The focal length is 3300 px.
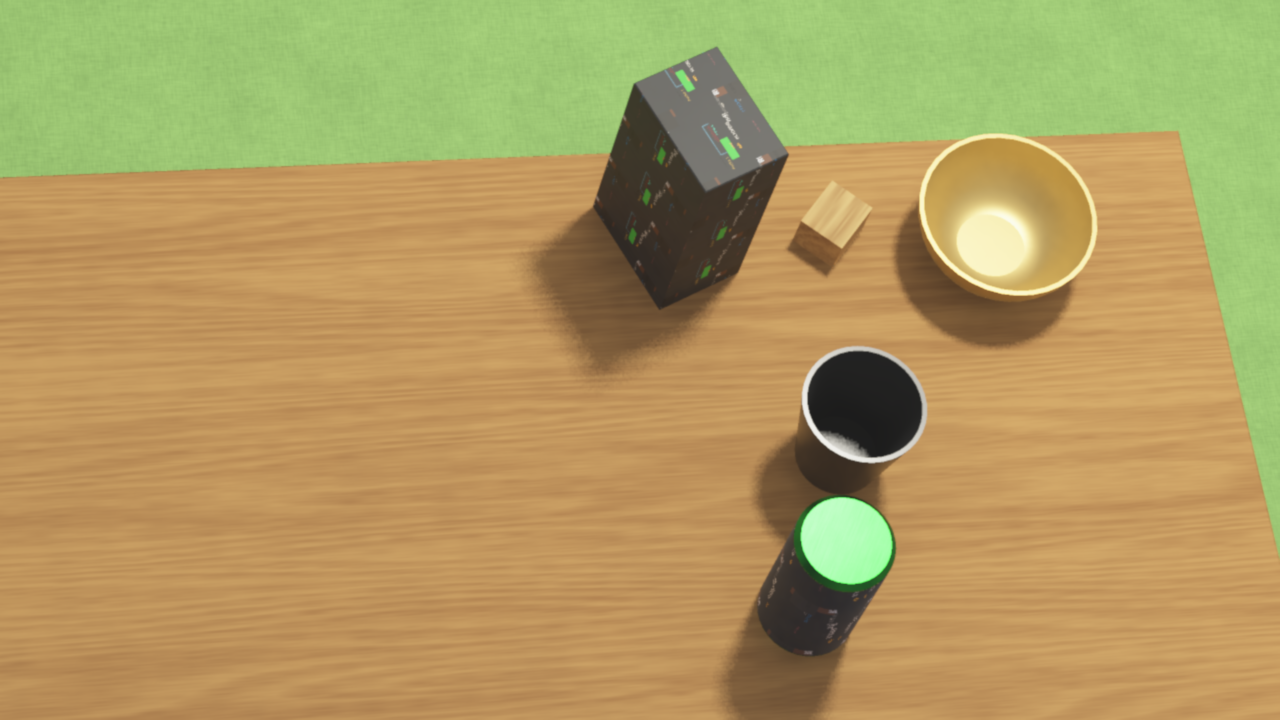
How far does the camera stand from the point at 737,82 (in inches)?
84.61

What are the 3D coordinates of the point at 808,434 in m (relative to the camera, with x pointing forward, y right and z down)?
(2.161, 0.110, 0.049)

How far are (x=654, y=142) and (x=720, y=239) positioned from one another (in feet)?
0.307

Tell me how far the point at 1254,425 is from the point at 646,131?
1.233m

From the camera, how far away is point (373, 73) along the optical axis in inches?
126.49

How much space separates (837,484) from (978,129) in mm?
1167

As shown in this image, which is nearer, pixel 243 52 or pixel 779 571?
pixel 779 571

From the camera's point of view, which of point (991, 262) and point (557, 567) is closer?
point (557, 567)

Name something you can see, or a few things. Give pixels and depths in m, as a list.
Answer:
- box (689, 177): 2.121 m
- block (832, 223): 2.279 m

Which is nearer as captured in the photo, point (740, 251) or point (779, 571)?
point (779, 571)

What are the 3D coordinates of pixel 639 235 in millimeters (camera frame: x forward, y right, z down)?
(2233, 0, -84)

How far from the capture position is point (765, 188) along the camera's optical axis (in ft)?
7.099

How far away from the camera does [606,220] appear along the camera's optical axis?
227.3 cm

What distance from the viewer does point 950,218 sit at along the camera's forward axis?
91.51 inches

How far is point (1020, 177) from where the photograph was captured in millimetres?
2330

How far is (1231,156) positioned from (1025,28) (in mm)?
245

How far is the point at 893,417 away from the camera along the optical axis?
2.208 meters

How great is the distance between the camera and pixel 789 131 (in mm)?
3265
